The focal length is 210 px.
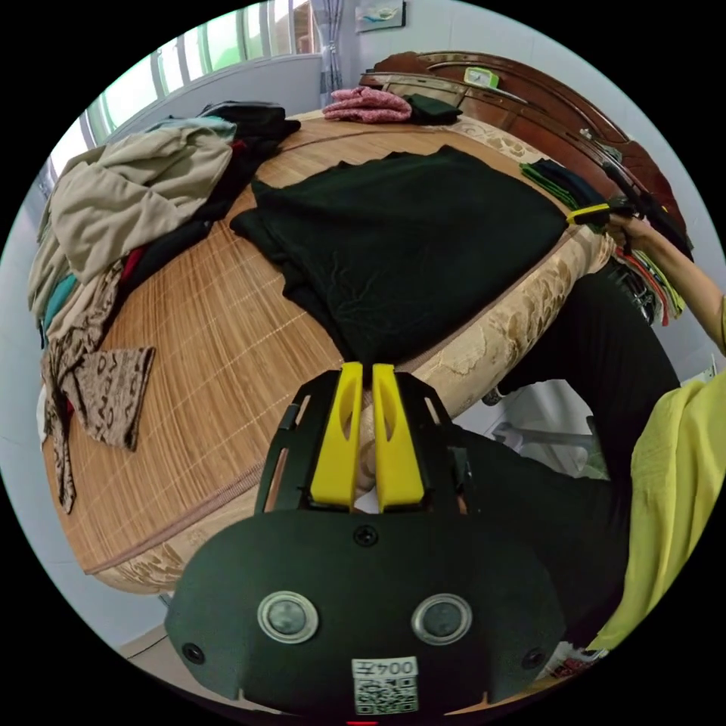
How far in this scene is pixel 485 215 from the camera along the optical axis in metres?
0.264

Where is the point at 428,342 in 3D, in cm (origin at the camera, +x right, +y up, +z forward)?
(6.2, 2.7, 20.5)

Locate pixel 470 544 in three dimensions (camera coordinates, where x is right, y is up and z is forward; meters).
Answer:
(0.028, -0.047, 0.042)

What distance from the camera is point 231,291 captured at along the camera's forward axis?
236 mm

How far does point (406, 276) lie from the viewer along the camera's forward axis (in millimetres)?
212

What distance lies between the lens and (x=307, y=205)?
0.742 feet

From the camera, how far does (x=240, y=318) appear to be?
8.70 inches

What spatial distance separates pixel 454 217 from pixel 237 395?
0.367m

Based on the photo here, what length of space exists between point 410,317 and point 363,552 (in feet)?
0.620

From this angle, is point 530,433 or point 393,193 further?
point 530,433

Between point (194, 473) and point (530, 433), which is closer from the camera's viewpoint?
point (194, 473)

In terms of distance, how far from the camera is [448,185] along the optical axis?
0.291 metres

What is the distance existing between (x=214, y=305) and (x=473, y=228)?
14.80 inches

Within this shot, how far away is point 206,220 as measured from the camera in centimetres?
28.7

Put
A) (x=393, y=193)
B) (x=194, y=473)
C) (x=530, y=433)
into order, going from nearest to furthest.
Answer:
(x=194, y=473) < (x=393, y=193) < (x=530, y=433)

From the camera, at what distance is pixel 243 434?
17.8 centimetres

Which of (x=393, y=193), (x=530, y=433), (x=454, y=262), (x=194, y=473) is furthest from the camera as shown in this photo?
(x=530, y=433)

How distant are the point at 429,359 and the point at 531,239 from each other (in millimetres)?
312

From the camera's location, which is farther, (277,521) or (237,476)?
(237,476)

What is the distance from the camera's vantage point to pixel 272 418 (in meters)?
0.184

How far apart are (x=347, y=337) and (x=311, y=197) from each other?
26.2cm

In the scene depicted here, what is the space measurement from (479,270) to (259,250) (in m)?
0.304

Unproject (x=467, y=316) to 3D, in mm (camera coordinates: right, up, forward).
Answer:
(111, 57, 212)
